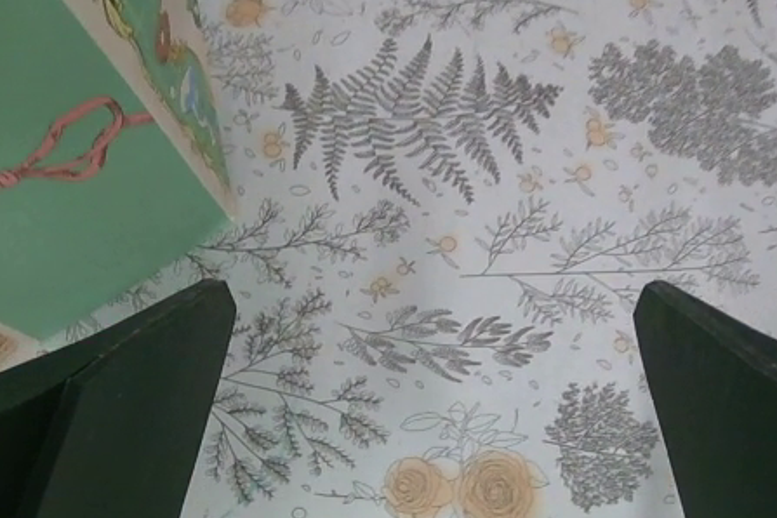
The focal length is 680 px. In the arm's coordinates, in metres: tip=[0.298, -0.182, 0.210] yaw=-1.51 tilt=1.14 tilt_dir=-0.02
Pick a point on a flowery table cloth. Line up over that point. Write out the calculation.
Flowery table cloth: at (562, 47)
Spot straight below the gripper: (375, 352)
Offset right in the image: about 0.106 m
Offset up in the image: about 0.177 m
Image right, in the arm's axes = (cos(yaw), sin(yaw)) = (cos(-1.51), sin(-1.51)) = (0.061, -0.998)
Image up, in the arm's axes = (-sin(yaw), cos(yaw)) = (0.998, 0.061)
Move = offset right * image right + offset up * image up = 0.106 * (0.061, -0.998) + 0.177 * (0.998, 0.061) = (0.183, -0.095) m
New position = tip + move = (0.298, -0.182) + (0.183, -0.095) = (0.481, -0.277) m
Length of the move = sqrt(0.183^2 + (-0.095)^2) = 0.206 m
Already lined up (within 0.02 m)? 0.206 >= 0.02, so no
